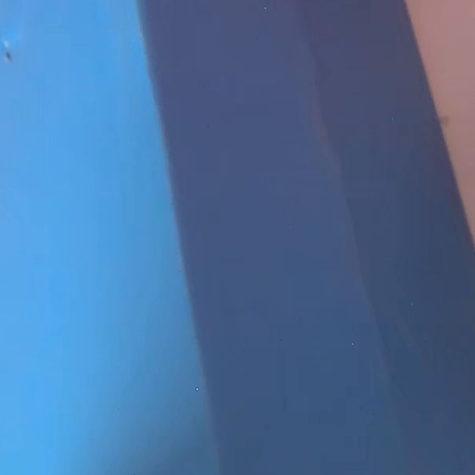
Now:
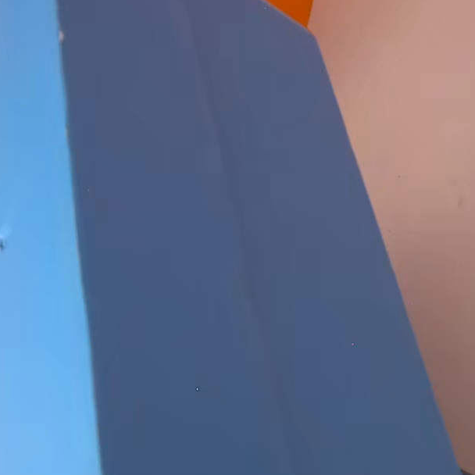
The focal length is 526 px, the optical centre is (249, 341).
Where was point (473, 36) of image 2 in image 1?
hidden
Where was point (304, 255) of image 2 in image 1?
out of view
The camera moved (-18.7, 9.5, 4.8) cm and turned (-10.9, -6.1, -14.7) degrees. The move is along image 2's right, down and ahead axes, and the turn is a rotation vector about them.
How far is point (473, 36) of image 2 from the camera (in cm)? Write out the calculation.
In image 1: hidden, so can't triangulate
Depth ≈ 29.3 cm
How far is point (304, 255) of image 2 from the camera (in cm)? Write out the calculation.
In image 1: out of view, so can't triangulate
Depth ≈ 13.9 cm
